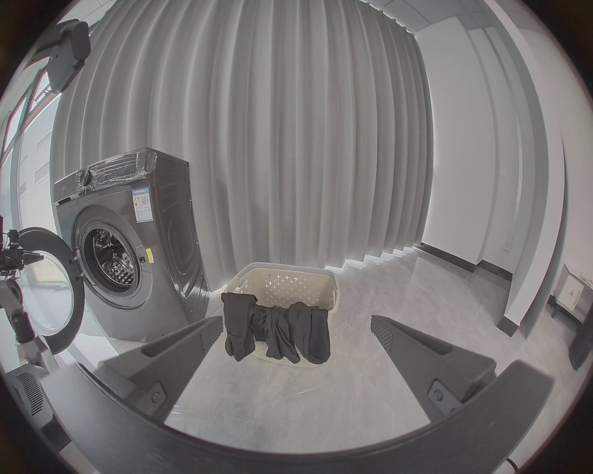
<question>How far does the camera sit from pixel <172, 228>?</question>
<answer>53.4 cm</answer>
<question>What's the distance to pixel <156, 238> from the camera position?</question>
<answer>42.8 cm</answer>
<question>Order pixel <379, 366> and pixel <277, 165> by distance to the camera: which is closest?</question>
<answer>pixel <379, 366></answer>
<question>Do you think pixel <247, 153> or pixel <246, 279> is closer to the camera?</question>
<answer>pixel <246, 279></answer>
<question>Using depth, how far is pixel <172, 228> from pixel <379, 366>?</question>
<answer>101.9 cm</answer>
